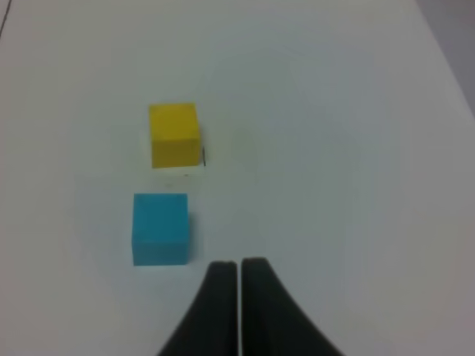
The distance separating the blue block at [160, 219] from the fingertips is 239 mm.
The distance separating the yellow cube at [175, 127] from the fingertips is 293 mm.
